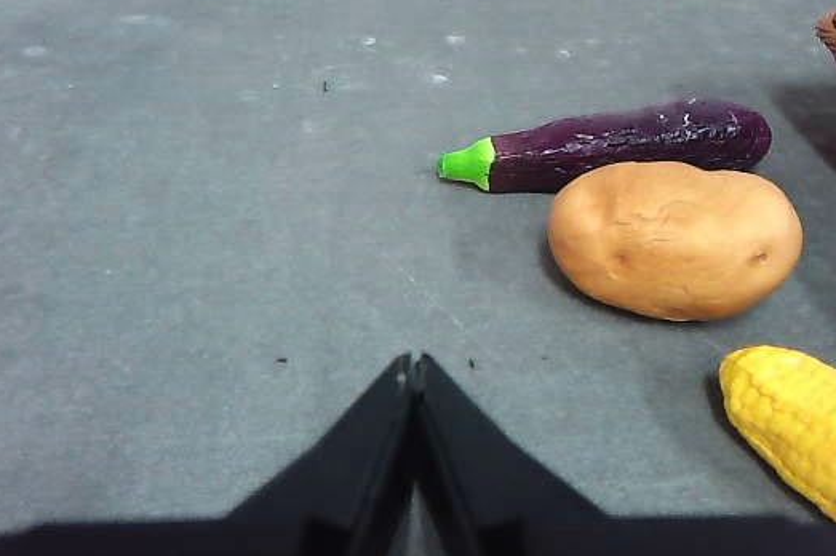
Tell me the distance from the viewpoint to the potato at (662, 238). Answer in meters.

Roughly 0.26 meters.

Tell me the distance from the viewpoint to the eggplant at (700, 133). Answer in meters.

Roughly 0.36 meters.

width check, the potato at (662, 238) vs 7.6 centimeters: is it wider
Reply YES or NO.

NO

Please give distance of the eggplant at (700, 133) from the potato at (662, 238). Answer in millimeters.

Roughly 120 millimeters.

